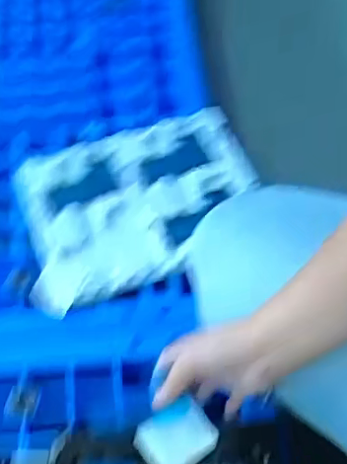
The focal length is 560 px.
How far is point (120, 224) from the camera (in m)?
0.697
